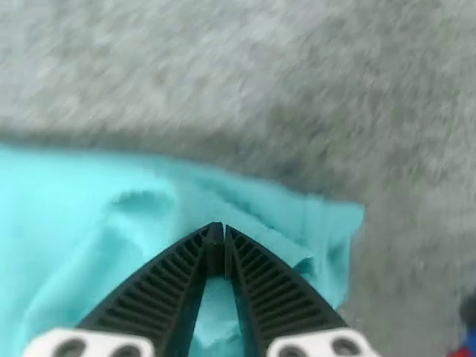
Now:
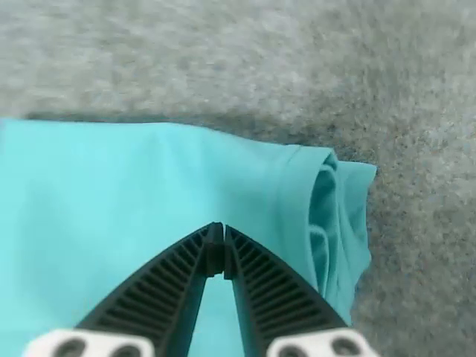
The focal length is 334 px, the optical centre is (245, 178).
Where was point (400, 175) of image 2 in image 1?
[390, 208]
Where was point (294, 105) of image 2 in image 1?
[284, 131]
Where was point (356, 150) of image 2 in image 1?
[347, 181]
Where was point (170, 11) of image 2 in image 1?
[140, 11]
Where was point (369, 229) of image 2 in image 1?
[352, 260]
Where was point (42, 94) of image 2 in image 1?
out of view
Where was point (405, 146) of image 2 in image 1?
[401, 177]
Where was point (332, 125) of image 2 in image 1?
[324, 153]
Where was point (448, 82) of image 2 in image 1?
[461, 106]
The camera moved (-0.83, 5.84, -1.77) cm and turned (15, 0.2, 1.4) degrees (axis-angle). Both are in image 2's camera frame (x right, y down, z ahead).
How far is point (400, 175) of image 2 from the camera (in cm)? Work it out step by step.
Same point in image 1: (390, 208)
Lens distortion: small
With the camera's turn undone = (390, 208) rotated by (-15, -0.2, -1.4) degrees = (399, 296)
Parallax in y = 296 − 175 = 121 px
Pixels from centre = 296 − 178 = 118 px
Depth = (focal length × move down − pixels from centre × move ahead) / parallax = (334 × 5.84 − 118 × (-1.77)) / 121 = (1950.56 − (-208.86)) / 121 = 2159.42 / 121 = 17.8 cm
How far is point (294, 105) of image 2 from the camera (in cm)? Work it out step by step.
Same point in image 1: (284, 131)
Lens distortion: small
With the camera's turn undone = (284, 131) rotated by (-15, -0.2, -1.4) degrees = (283, 218)
Parallax in y = 218 − 105 = 113 px
Pixels from centre = 218 − 178 = 40 px
Depth = (focal length × move down − pixels from centre × move ahead) / parallax = (334 × 5.84 − 40 × (-1.77)) / 113 = (1950.56 − (-70.8)) / 113 = 2021.36 / 113 = 17.9 cm
